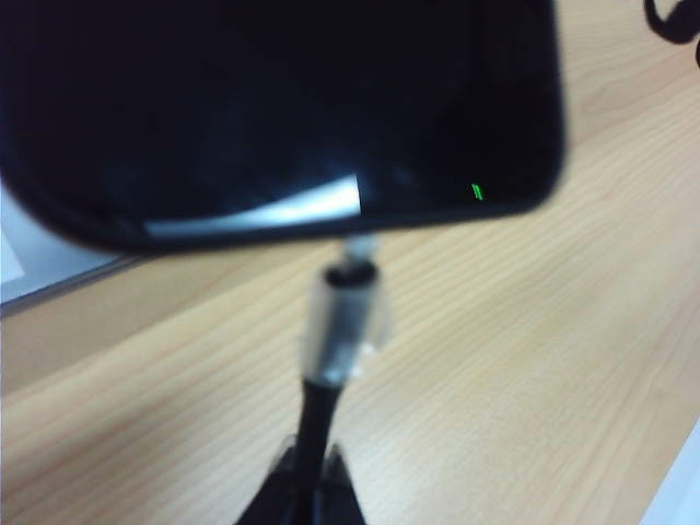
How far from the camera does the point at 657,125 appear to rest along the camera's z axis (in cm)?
38.4

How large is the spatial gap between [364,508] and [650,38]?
46.4 cm

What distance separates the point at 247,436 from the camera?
0.155m

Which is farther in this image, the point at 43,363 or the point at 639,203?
the point at 639,203

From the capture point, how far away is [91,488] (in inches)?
5.16

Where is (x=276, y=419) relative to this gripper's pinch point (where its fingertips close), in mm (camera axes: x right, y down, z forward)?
(-18, 13, 67)

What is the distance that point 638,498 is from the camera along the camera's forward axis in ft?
0.768

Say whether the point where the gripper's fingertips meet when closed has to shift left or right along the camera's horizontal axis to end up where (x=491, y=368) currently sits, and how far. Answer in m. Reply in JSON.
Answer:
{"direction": "right", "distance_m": 0.067}

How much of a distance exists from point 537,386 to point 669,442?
9.7cm

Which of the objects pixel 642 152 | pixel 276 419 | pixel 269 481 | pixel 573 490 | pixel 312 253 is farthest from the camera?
pixel 642 152

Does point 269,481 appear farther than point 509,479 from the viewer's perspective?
No

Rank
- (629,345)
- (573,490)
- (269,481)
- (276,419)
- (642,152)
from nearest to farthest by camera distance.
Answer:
(269,481) < (276,419) < (573,490) < (629,345) < (642,152)

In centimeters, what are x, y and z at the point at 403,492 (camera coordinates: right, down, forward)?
(1.5, 8.1, 17.5)

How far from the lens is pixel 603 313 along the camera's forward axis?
26.9 centimetres

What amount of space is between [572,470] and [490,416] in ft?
0.163

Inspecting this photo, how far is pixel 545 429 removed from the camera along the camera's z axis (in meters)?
0.219

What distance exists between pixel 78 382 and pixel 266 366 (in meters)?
0.054

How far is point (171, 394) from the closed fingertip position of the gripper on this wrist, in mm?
71

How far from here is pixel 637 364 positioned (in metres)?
0.269

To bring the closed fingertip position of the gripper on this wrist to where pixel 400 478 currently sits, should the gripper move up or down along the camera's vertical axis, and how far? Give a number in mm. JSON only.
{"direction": "down", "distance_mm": 38}

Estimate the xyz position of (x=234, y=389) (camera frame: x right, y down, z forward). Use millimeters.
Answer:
(-40, 40, 158)

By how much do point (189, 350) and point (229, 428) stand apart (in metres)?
0.027

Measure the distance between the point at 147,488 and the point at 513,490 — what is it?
138mm

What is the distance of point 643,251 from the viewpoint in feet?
1.025

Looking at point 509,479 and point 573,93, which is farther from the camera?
point 573,93

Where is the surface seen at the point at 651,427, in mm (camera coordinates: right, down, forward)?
(151, 84, 257)

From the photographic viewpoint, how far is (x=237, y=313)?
166 millimetres
